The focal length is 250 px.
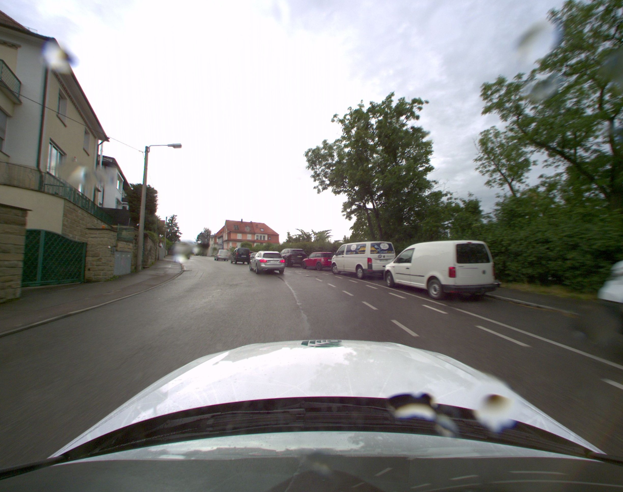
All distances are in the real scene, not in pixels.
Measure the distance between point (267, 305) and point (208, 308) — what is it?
1.59m

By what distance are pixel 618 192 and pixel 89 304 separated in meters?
24.1

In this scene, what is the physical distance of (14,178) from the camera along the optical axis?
1327 cm

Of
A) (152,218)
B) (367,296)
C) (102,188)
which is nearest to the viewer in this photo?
(367,296)

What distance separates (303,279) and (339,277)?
8.10ft

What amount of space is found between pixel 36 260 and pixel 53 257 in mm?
652

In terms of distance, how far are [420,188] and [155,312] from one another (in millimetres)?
15541

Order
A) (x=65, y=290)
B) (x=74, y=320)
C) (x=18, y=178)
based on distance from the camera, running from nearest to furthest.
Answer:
(x=74, y=320) < (x=65, y=290) < (x=18, y=178)

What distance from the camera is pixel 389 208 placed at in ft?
60.7

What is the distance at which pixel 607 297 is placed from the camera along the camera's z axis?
128 inches

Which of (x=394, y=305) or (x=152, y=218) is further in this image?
(x=152, y=218)

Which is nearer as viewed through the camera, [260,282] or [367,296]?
[367,296]

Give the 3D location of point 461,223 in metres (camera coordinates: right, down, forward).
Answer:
(7.48, -1.09, 12.09)

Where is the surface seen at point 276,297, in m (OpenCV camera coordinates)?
(-1.13, 1.69, 8.25)

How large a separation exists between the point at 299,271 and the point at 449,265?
499 inches

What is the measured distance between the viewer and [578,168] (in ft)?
46.3

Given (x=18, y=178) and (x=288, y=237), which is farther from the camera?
(x=288, y=237)

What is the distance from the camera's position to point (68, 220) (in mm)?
13867

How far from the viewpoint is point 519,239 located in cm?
895

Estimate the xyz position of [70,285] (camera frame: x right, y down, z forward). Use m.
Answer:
(-10.11, 1.63, 10.71)

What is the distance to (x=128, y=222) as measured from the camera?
28516mm

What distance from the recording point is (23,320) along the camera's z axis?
19.0ft

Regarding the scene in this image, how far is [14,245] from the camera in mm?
7571
